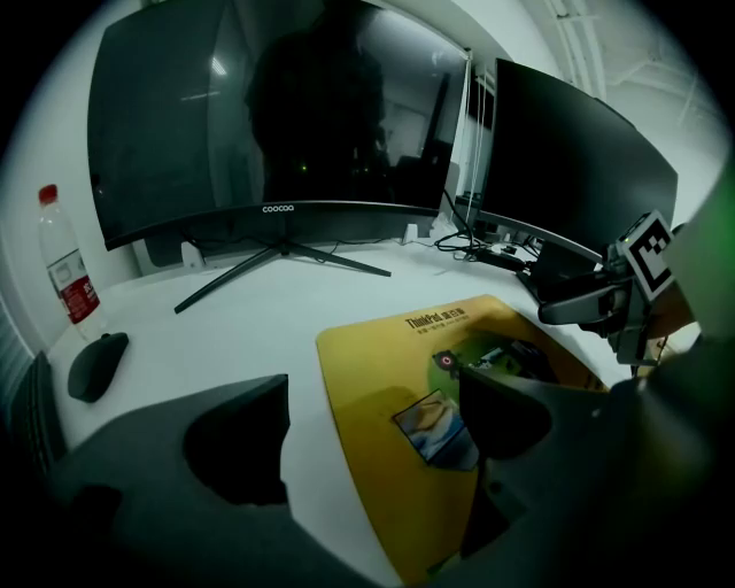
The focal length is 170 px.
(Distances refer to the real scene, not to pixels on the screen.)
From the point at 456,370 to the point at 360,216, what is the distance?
36.1cm

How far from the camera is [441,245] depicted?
0.470 meters

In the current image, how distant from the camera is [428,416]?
10.6cm

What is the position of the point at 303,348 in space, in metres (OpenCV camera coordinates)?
(-0.063, 0.053, 0.151)

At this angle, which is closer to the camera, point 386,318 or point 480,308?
point 386,318

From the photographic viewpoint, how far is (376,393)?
0.395ft

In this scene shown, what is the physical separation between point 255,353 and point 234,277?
0.177 m

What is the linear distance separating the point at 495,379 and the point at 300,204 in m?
0.280

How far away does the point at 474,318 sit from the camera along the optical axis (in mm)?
209

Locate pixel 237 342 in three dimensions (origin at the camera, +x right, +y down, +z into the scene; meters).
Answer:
(-0.133, 0.050, 0.143)

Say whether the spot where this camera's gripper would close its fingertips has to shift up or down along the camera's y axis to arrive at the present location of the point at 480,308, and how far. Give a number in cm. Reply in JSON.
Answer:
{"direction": "up", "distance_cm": 2.9}

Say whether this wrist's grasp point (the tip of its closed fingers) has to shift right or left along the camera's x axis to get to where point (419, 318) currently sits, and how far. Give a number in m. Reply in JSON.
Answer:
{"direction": "right", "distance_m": 0.049}

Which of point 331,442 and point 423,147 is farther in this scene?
point 423,147

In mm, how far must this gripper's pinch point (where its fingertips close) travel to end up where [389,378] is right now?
29

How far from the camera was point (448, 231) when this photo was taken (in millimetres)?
482

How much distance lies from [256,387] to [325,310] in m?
0.133

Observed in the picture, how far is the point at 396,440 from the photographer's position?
9.2 centimetres

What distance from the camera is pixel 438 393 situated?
0.400 feet

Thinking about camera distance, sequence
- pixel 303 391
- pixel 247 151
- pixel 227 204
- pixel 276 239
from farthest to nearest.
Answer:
pixel 276 239, pixel 227 204, pixel 247 151, pixel 303 391

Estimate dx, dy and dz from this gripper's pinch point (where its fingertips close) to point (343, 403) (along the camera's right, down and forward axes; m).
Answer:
(-0.028, 0.027, 0.002)

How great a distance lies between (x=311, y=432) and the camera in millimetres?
91

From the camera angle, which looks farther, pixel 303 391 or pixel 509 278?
pixel 509 278

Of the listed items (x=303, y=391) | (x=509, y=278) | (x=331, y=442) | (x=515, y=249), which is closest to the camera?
(x=331, y=442)

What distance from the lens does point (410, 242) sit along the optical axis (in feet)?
1.591

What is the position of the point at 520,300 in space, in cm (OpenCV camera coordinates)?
(27.7, 1.6, 26.5)

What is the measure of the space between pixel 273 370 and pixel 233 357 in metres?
0.044

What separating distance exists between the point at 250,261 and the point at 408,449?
0.316 m
